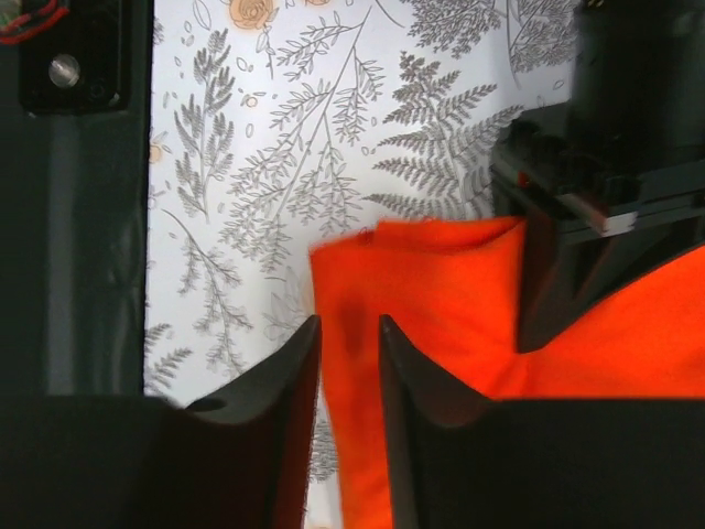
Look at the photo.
1. Along the direction of approach, how far does the orange cloth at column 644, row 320 lie ahead of the tips?
About 1.3 in, forward only.
2. How far left or right should I steer the arm to line up with the orange cloth?
5.6 in right, roughly.
